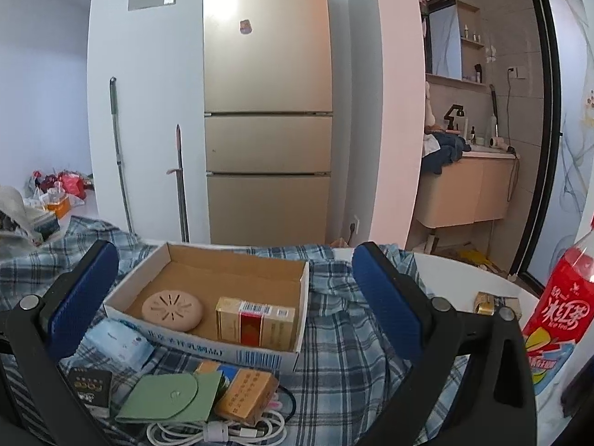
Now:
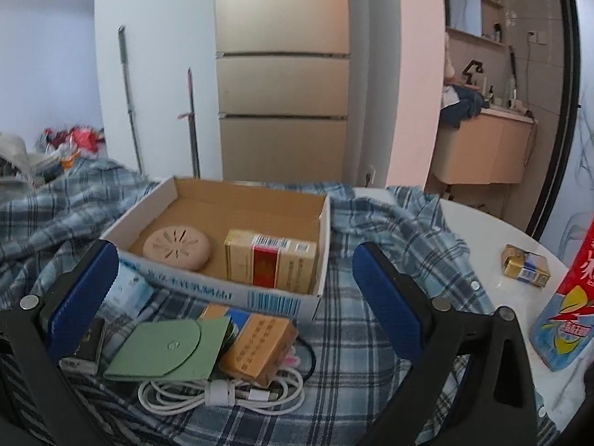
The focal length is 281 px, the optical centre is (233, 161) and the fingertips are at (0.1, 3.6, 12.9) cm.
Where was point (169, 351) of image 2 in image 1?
[172, 398]
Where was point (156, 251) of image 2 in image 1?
[154, 314]
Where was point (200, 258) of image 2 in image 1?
[193, 320]
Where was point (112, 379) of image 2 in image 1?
[122, 421]
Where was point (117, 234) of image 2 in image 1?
[117, 299]
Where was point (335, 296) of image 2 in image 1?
[314, 350]
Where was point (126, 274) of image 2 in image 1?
[129, 334]
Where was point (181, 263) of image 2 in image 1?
[176, 325]
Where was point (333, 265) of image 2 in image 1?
[312, 324]
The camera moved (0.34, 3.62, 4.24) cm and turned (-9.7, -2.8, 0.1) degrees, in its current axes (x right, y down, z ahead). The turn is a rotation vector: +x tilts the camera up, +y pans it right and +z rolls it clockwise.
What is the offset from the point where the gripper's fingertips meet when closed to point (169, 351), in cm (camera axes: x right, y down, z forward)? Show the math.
Same point in image 1: (172, 398)
Lens distortion: too large to triangulate
Depth ≈ 16.8 cm
Right of the camera ≈ -4.6 cm
Down from the camera ≈ 13.9 cm
Offset = (right, down, depth) - fingertips = (-4.6, 13.9, 16.8) - (0.1, 3.6, 12.9) = (-4.7, 10.3, 3.9) cm
Would the fingertips close on that exact spot? no
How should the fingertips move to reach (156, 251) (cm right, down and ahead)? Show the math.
Same point in image 1: (154, 314)
Lens distortion: too large to triangulate
Depth ≈ 30.2 cm
Right of the camera ≈ -8.7 cm
Down from the camera ≈ 10.3 cm
Offset = (right, down, depth) - fingertips = (-8.7, 10.3, 30.2) - (0.1, 3.6, 12.9) = (-8.8, 6.7, 17.3) cm
Would the fingertips close on that exact spot? no
